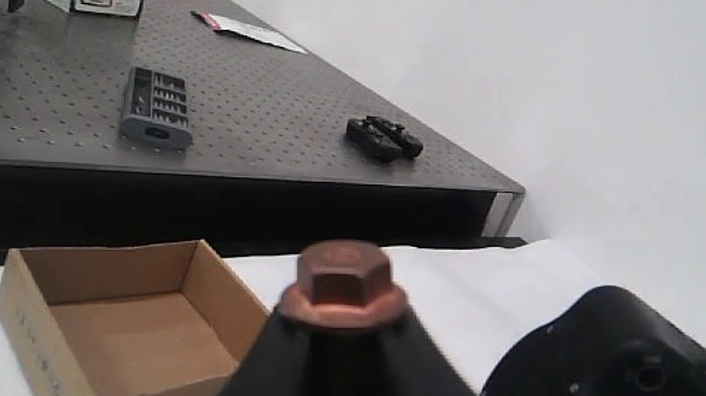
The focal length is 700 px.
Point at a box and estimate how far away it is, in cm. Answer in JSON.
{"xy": [128, 337], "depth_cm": 49.9}
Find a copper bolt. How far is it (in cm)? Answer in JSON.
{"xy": [343, 290], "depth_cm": 10.2}
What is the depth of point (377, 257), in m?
0.106
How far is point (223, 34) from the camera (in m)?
1.265
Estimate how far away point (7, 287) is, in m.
0.467
